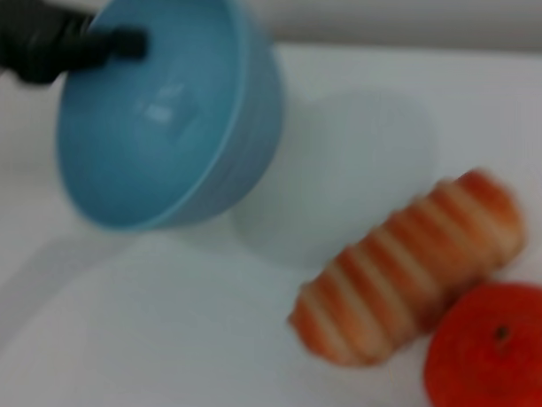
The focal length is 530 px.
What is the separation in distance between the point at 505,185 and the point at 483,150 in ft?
0.107

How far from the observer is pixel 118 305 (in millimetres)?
421

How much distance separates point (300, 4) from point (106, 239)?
0.886 ft

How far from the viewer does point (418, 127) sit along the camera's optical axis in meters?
0.397

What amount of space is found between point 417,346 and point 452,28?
0.839ft

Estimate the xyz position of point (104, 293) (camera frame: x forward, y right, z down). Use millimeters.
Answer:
(435, -133, 72)

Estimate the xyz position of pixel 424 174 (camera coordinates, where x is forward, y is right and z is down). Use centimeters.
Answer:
(37.0, 10.6, -2.0)

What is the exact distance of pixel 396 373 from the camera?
0.302 metres

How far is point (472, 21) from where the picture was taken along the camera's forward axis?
16.12 inches

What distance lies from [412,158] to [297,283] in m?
0.122

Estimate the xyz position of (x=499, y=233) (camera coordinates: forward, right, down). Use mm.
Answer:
(292, 124, 16)

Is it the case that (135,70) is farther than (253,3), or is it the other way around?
(253,3)

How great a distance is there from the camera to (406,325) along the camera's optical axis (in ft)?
0.944

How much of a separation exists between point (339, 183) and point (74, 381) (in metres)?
0.242

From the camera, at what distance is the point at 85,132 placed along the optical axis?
1.299 ft

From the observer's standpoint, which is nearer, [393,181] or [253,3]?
[393,181]

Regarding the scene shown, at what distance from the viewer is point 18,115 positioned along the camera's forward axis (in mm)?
678

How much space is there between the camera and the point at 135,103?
0.397 m

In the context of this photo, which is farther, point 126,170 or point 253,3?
point 253,3

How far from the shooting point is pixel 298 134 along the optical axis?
44.9 cm

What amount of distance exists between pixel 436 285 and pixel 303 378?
0.098 m
